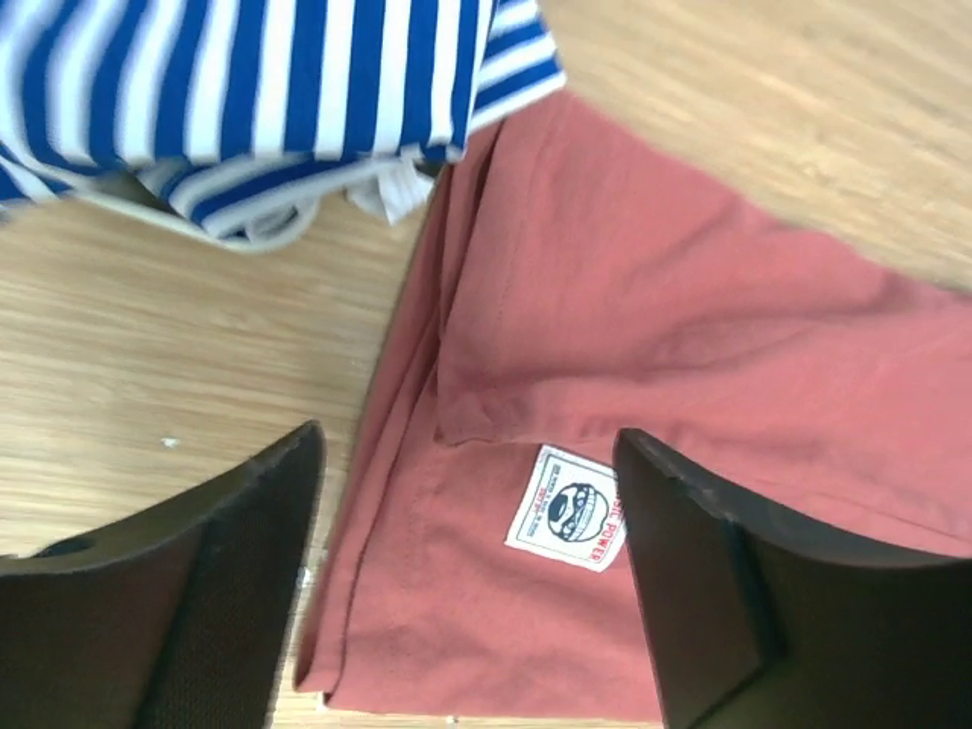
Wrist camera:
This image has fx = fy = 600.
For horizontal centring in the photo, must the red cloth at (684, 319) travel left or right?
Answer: left
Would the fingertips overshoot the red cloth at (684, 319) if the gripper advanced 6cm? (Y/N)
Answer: N
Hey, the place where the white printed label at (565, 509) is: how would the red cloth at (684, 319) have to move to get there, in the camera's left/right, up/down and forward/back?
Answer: 5.0cm to the left, 7.2cm down, 1.6cm back
